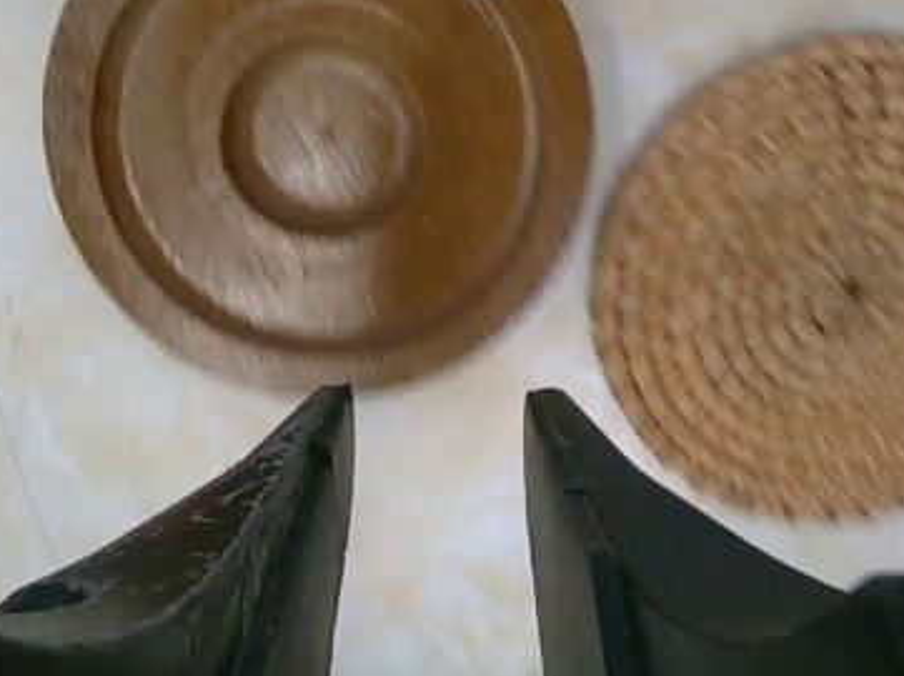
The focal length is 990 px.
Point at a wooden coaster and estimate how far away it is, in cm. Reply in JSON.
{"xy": [321, 98], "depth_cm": 19.8}
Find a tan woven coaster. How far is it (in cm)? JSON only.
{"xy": [845, 286], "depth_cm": 21.0}
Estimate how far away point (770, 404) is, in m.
0.216
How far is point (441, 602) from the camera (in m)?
0.231
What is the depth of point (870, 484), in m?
0.220
